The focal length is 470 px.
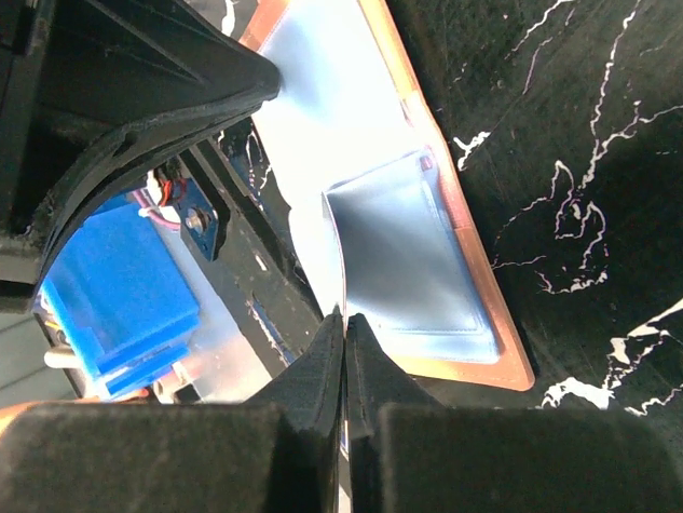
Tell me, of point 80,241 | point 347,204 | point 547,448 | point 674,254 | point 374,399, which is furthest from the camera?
point 80,241

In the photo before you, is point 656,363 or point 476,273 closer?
point 656,363

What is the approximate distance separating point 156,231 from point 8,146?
38.4cm

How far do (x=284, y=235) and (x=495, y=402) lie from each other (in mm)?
138

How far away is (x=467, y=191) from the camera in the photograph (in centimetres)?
14.3

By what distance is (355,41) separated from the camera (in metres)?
0.148

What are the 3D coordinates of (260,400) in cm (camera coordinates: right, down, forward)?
(-1.4, 2.5, 8.3)

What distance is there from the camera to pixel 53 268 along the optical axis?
0.418 m

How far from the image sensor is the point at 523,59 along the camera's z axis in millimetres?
112

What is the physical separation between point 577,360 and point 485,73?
86 millimetres

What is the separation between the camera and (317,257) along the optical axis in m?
0.213

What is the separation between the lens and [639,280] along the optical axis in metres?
0.112

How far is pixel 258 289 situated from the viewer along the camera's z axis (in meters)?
0.325

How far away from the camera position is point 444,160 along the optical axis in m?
0.140

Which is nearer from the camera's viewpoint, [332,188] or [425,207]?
[425,207]

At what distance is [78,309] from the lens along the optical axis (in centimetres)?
41.1

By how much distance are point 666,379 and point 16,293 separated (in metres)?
0.175

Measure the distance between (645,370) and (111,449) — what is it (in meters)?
0.131

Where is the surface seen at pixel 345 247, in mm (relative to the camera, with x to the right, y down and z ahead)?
(2, -3, 191)

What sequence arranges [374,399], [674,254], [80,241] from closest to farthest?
[374,399], [674,254], [80,241]

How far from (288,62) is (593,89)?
0.379ft

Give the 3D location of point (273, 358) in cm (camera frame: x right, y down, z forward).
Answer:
(-5.0, 7.5, 34.7)
